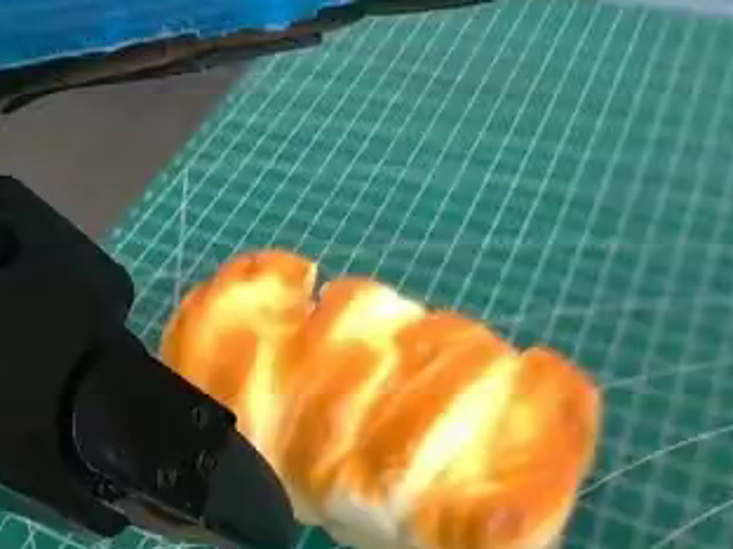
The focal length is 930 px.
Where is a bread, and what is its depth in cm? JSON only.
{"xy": [433, 444], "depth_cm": 19.7}
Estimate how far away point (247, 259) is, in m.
0.244
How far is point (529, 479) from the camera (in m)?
0.192
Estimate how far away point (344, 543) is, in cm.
22.1
